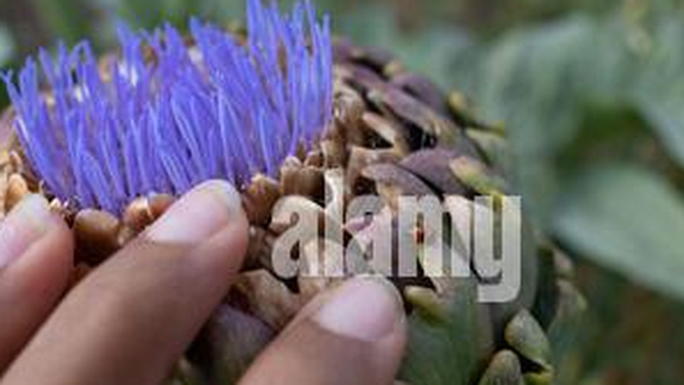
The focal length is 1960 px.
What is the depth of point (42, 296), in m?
0.29
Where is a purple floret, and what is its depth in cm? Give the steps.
Pixel: (173, 107)
Edge pixels: (21, 141), (330, 72)
Size in pixels = √((330 − 21)² + (141 − 72)²) = 317 px
Physical size ≈ 5.5 cm
Distance from the camera = focal length × physical size / size in pixels = 1960 × 5.5 / 317 = 34.0 cm
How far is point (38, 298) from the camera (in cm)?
29.4
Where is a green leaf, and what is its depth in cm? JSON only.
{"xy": [643, 233], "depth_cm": 49.9}
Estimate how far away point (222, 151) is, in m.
0.33
